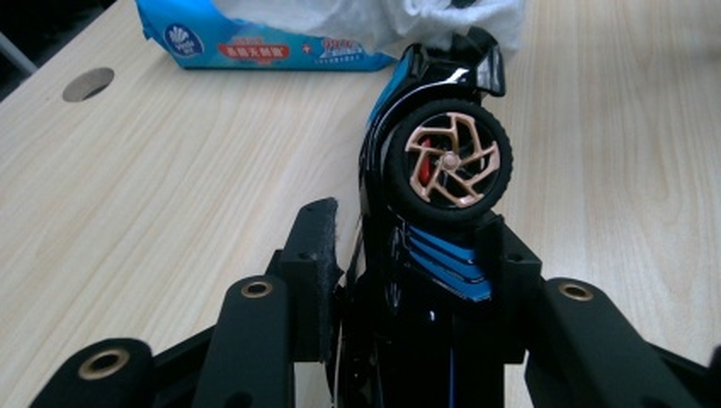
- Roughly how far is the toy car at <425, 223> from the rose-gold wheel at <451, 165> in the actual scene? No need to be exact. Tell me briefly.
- About 13 mm.
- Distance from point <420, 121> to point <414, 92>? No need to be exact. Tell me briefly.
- ~8 mm
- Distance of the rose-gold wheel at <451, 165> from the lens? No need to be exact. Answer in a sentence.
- That's 77 mm.
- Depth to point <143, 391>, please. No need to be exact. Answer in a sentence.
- It's roughly 55 mm from the lens.
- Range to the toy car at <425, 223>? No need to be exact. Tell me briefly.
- Somewhere near 78 mm.
